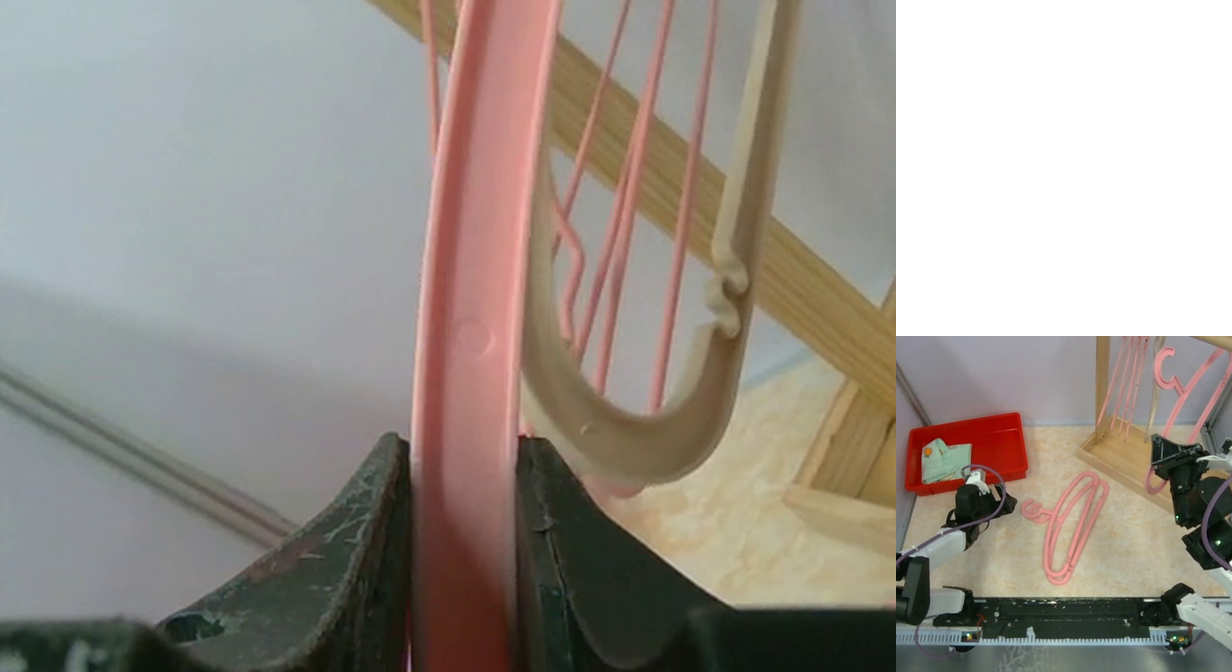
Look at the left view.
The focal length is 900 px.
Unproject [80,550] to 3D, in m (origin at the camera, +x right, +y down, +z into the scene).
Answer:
(-0.376, 0.220, 0.940)

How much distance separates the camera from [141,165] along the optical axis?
0.755 meters

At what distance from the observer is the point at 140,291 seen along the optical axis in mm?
858

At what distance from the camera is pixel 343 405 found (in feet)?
3.052

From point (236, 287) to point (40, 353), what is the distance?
25.1 cm

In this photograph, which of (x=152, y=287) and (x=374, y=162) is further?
(x=152, y=287)

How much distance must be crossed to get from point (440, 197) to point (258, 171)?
2.086ft

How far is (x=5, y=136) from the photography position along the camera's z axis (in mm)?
756

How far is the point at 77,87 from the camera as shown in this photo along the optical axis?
2.341 feet

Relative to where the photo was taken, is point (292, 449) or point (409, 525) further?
point (292, 449)

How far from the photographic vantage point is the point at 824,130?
2.072 feet

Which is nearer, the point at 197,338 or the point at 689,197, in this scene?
the point at 689,197

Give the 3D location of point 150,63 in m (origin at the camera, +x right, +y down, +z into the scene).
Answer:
(-0.225, -0.207, 0.688)

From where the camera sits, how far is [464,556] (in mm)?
125

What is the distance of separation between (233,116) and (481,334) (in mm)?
628

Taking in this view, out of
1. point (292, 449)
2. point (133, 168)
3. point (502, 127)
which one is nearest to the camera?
point (502, 127)

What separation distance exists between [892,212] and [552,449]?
2.084 feet

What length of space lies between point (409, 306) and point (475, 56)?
0.685 meters

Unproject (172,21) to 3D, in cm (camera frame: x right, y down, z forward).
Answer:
(-20.0, -22.9, 66.1)

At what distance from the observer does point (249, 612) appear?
7.7 centimetres

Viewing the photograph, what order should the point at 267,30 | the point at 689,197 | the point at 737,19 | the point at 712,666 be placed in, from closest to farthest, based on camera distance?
the point at 712,666
the point at 689,197
the point at 737,19
the point at 267,30

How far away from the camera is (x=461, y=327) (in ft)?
0.431

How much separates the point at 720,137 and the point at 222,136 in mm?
386
